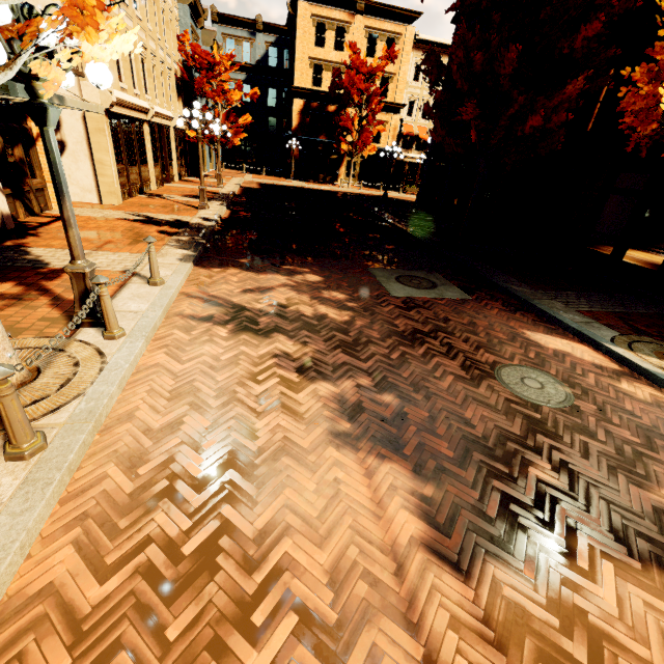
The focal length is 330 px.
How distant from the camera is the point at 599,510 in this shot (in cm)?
307

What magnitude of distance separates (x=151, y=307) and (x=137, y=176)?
1304cm

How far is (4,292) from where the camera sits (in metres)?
5.34

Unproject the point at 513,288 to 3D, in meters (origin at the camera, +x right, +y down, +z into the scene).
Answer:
(4.63, -1.10, 8.49)

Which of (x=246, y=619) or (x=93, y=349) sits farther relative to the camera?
(x=93, y=349)

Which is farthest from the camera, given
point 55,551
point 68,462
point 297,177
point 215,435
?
point 297,177

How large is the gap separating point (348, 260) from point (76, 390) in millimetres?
7450

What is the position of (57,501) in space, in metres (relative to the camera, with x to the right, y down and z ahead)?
(-2.15, 1.33, 2.60)

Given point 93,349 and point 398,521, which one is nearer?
point 398,521

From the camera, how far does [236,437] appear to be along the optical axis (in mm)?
3369

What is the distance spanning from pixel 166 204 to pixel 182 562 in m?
14.5

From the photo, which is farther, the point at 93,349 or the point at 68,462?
the point at 93,349

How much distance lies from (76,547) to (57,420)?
1.30 meters

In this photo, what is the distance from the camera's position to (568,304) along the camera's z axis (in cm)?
791

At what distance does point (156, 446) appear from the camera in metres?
3.16

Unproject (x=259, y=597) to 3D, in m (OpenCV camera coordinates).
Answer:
(-0.48, 1.75, 2.20)

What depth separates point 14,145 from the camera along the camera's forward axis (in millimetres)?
9031

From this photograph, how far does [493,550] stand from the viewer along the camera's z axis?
2.64m

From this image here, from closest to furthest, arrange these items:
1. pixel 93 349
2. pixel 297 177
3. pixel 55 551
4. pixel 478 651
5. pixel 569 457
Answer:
pixel 478 651, pixel 55 551, pixel 569 457, pixel 93 349, pixel 297 177

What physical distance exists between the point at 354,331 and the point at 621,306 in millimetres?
7277

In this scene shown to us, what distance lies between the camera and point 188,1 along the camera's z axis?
21.2m

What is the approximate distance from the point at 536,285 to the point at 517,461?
23.7ft

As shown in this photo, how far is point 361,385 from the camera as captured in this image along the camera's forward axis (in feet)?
14.4
